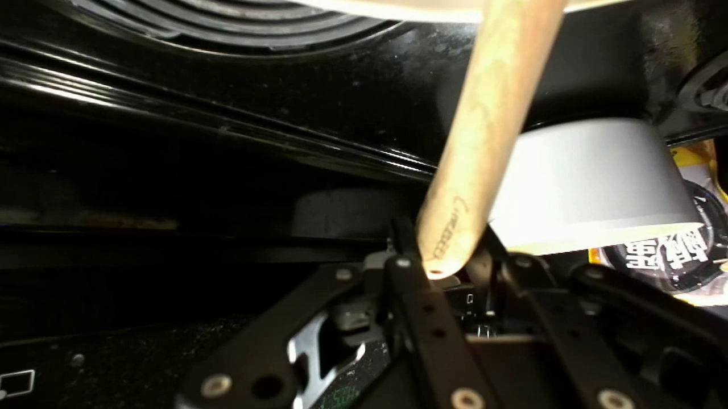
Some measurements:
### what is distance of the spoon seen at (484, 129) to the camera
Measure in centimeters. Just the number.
13.6

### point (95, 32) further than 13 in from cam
no

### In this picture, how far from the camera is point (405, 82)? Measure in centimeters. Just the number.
31.1

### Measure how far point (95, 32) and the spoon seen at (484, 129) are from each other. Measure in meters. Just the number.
0.206

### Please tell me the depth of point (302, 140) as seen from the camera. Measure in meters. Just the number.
0.372

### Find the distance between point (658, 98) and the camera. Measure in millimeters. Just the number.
402

